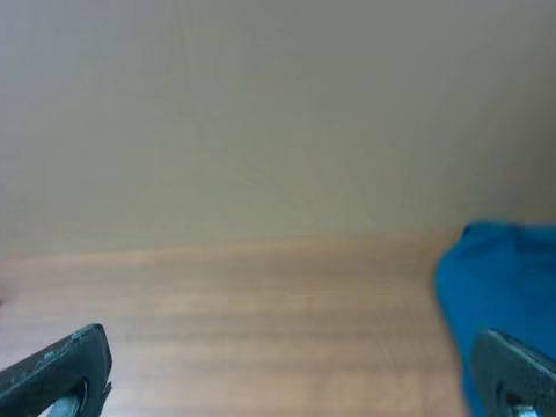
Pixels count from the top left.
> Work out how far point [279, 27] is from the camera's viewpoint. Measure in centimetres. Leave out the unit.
50.6
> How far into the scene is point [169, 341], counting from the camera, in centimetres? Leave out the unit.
49.8
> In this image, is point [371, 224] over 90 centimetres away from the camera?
nope
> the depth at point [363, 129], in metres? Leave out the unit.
0.560
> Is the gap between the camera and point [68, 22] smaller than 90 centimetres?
yep
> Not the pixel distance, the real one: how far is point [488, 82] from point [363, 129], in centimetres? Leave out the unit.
18.2
